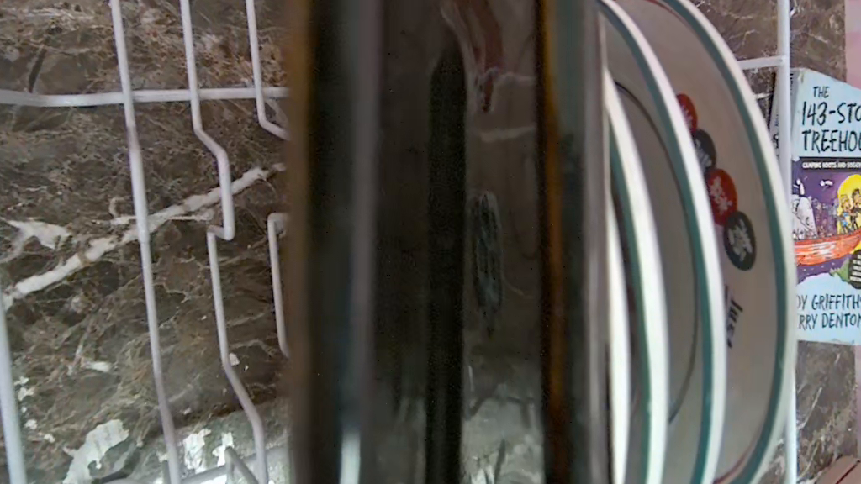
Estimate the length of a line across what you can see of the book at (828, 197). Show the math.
Real size ≈ 19.8 cm
Opposite edges: (814, 341), (840, 82)
Size in pixels = sqrt((840 - 814)^2 + (341 - 82)^2) = 260 px
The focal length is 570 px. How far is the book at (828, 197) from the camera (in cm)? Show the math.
Depth = focal length * real size / size in pixels = 570 * 19.8 / 260 = 43.4 cm
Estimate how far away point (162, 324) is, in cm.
24.8
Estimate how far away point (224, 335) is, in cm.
25.7
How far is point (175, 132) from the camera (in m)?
0.246
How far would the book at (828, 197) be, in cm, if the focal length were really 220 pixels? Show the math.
Depth = focal length * real size / size in pixels = 220 * 19.8 / 260 = 16.8 cm
